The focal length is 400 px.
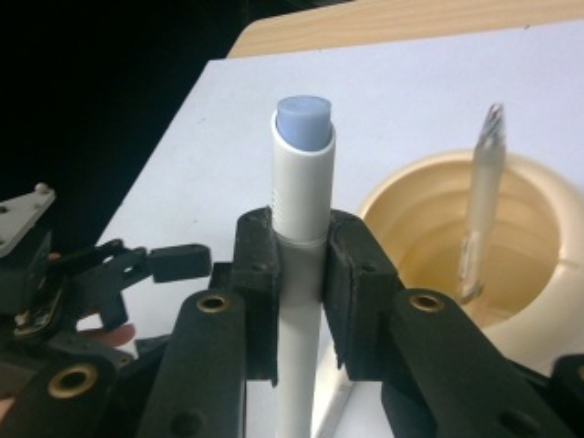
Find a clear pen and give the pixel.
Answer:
(482, 199)

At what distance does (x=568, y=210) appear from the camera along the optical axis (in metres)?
0.154

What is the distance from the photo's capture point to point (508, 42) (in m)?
0.322

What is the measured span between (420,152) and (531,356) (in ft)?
0.650

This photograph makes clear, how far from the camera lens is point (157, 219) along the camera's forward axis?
450 mm

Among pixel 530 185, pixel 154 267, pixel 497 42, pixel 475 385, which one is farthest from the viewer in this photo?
pixel 497 42

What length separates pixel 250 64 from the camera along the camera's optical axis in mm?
505

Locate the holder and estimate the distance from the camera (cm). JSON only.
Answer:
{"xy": [570, 247], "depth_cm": 14.7}

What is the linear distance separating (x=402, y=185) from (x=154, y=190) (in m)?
0.364

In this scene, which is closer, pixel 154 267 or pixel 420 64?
pixel 154 267

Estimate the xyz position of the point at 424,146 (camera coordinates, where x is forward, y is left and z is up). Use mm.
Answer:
(316, -102, 56)

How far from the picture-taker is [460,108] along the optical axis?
1.034 feet

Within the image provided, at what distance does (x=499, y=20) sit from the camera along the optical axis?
357 millimetres

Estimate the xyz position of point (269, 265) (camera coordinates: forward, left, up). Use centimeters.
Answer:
(8.1, 0.5, -0.9)

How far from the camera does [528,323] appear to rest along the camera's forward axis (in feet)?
0.467

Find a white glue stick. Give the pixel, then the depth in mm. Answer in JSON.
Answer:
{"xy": [302, 172], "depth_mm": 85}

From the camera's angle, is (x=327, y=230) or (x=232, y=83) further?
(x=232, y=83)

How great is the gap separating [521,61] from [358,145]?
132 mm

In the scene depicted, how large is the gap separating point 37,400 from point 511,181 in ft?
0.595

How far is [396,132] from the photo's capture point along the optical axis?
1.099ft
